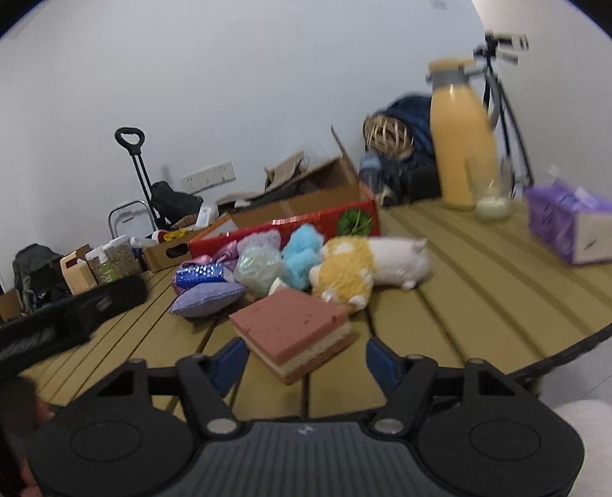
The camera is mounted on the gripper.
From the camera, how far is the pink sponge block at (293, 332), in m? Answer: 0.213 m
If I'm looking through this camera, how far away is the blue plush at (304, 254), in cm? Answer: 34.1 cm
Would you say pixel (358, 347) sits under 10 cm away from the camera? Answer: Nope
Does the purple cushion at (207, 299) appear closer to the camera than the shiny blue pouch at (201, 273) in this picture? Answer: Yep
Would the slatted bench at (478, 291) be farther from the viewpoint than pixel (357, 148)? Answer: Nope
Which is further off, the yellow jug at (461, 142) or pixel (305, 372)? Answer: The yellow jug at (461, 142)
